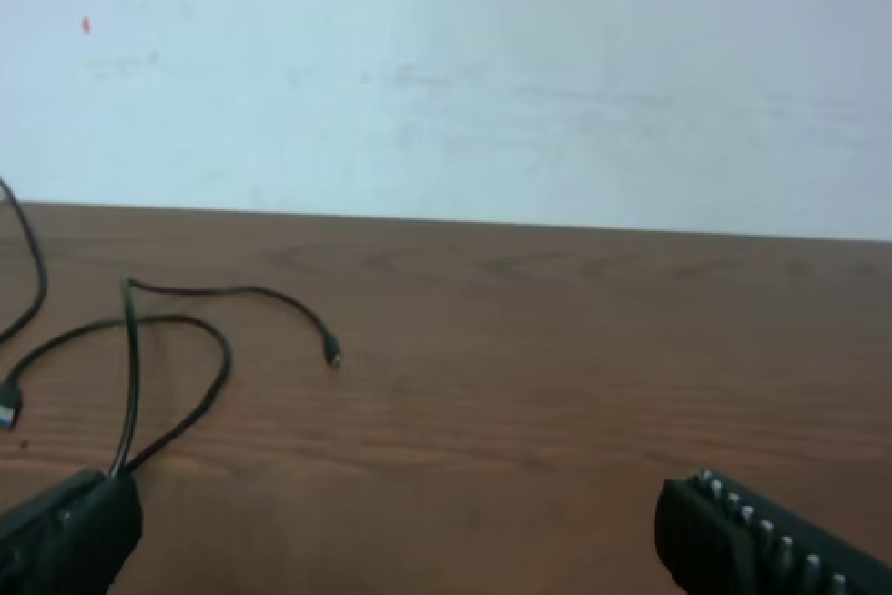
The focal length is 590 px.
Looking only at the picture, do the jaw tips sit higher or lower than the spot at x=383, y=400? The jaw tips are lower in the picture.
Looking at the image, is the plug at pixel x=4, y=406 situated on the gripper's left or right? Confirmed: left.
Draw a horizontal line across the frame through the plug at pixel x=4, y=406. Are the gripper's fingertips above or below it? The gripper's fingertips appear below the plug at pixel x=4, y=406 in the frame.
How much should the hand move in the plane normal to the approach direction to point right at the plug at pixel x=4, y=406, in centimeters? Move 22.1 centimeters left and 12.7 centimeters down.
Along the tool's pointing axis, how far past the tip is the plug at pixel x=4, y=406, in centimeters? Still 19.4 centimeters.
